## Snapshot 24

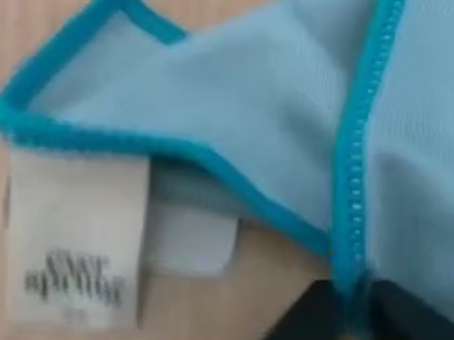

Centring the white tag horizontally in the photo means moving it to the right.
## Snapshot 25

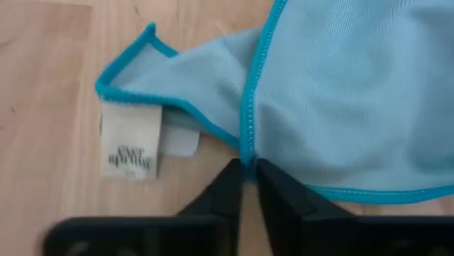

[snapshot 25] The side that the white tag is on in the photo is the left.
